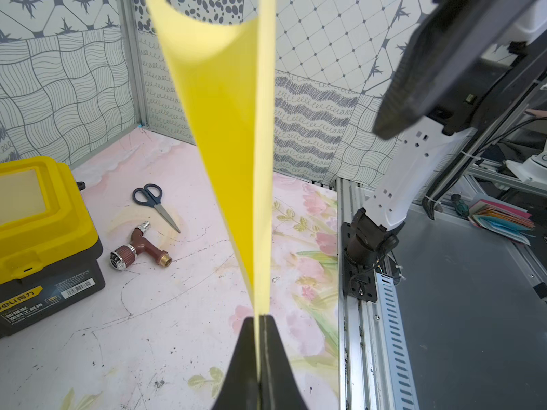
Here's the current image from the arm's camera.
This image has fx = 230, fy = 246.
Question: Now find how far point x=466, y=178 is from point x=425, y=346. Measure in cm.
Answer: Roughly 87.9 centimetres.

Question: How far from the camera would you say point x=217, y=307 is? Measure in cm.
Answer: Roughly 42.5 centimetres.

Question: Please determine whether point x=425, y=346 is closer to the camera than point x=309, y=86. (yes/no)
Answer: Yes.

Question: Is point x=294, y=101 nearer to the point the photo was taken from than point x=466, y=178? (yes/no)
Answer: Yes.

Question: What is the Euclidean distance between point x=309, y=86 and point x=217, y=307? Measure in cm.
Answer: Roughly 58.5 centimetres.

